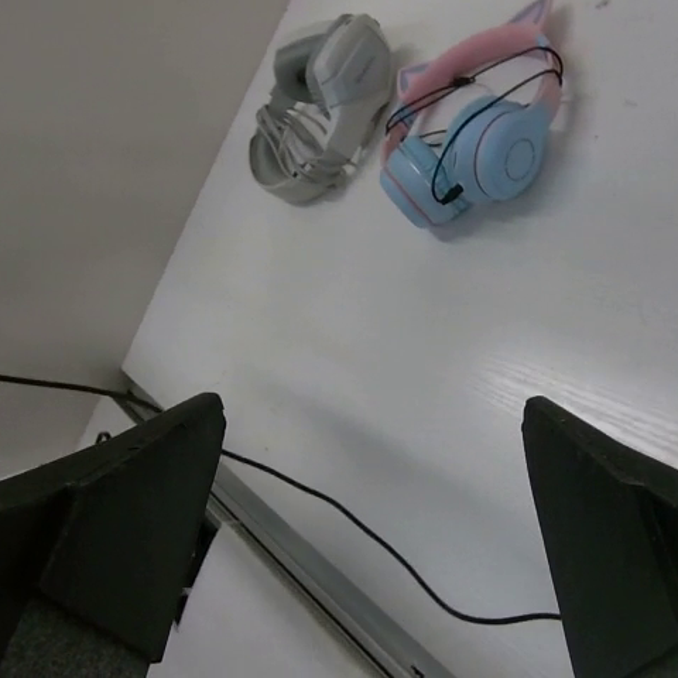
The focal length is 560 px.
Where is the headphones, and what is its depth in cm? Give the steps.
Location: (495, 141)
Endpoints: (382, 174), (561, 80)
Size in the image = √((561 − 382)² + (174 − 80)²) = 202 px
Physical size ≈ 16.5 cm
Depth = focal length × physical size / size in the image = 560 × 16.5 / 202 = 45.7 cm
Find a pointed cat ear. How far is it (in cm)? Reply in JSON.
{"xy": [410, 71], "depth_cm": 57.9}
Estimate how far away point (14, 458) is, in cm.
79.3
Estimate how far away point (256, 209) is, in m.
0.74
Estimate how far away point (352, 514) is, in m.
0.48
